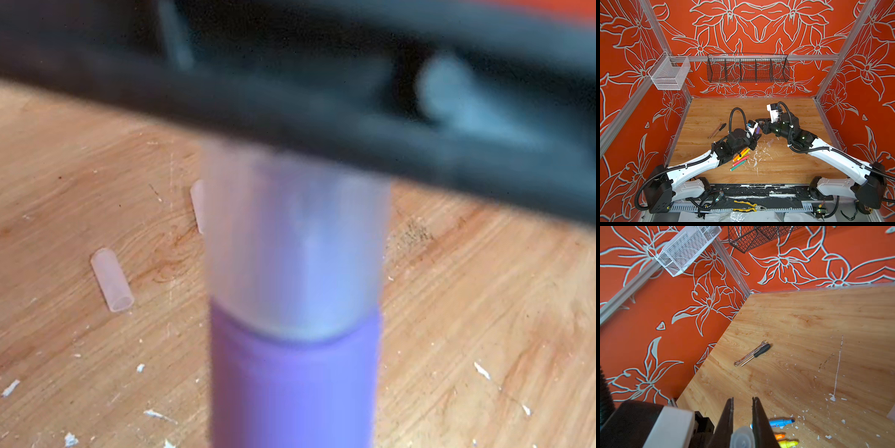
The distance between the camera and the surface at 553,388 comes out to 39cm.
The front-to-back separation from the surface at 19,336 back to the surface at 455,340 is 7cm.
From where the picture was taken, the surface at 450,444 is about 35cm away.
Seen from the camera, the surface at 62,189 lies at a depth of 39cm.
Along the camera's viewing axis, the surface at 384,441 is 34cm out.
